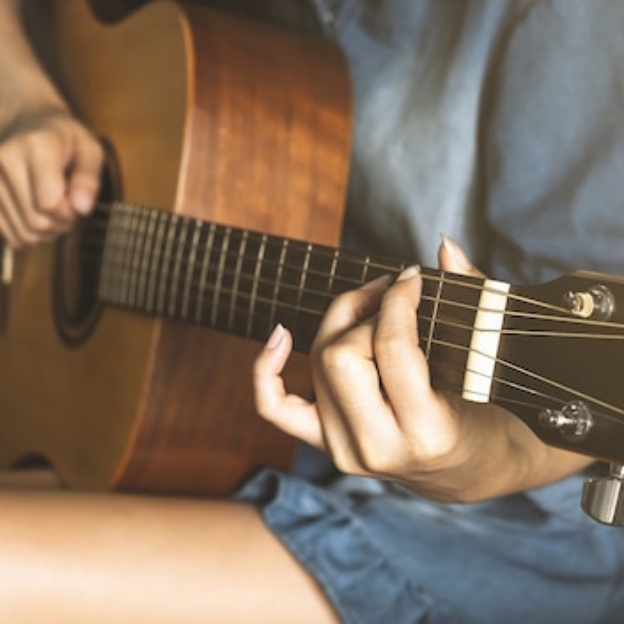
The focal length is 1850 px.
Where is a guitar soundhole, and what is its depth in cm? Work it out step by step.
Pixel: (84, 263)
Opposite edges: (64, 343), (110, 148)
Span in pixels = sqrt((110 - 64)^2 + (343 - 148)^2) = 200 px
Real span: about 9.9 cm
Distance from the camera = focal length * real span / span in pixels = 1850 * 9.9 / 200 = 91.6 cm
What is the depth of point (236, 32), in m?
0.857
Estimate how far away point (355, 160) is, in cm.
85.0
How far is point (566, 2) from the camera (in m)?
0.759
